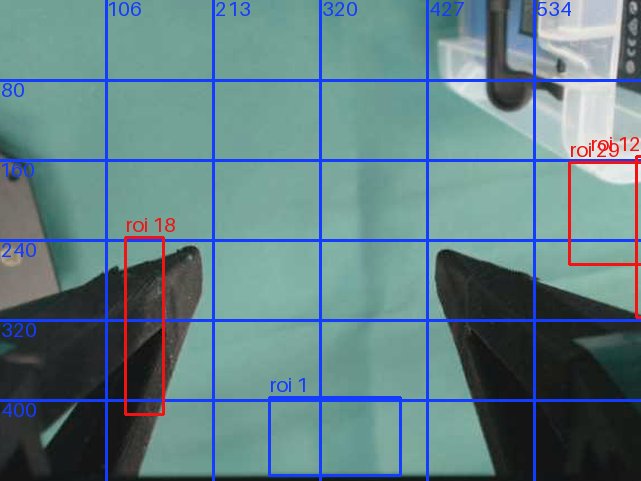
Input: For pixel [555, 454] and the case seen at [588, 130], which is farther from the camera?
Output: Farther: the case seen at [588, 130]
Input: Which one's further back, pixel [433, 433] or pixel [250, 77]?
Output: Pixel [433, 433] is further away.
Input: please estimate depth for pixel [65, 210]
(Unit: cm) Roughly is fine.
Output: It's about 40 centimetres away.
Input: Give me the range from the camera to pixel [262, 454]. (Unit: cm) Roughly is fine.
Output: About 50 centimetres.
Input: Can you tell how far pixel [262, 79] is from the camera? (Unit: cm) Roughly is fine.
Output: 40 centimetres or so.
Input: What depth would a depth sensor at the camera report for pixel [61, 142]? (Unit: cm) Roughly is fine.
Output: 38 centimetres or so.
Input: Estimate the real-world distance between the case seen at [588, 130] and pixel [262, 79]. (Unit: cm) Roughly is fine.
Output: Best guess: 19 centimetres.
